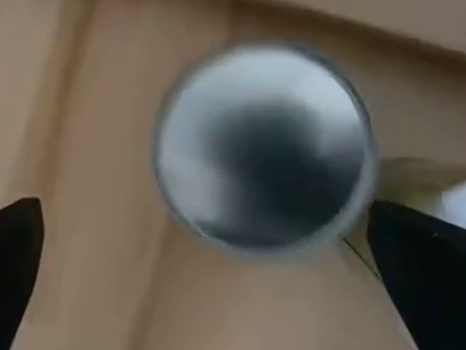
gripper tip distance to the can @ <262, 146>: 0.04 m
